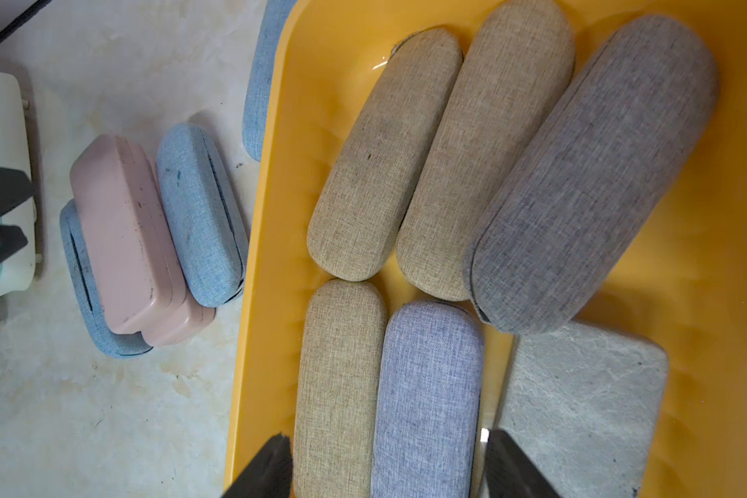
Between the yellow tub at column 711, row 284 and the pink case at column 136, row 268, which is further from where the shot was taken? The pink case
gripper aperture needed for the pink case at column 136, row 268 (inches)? ~2.9 inches
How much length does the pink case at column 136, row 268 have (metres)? ~0.171 metres
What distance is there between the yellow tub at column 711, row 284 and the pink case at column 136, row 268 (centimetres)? ~38.4 centimetres
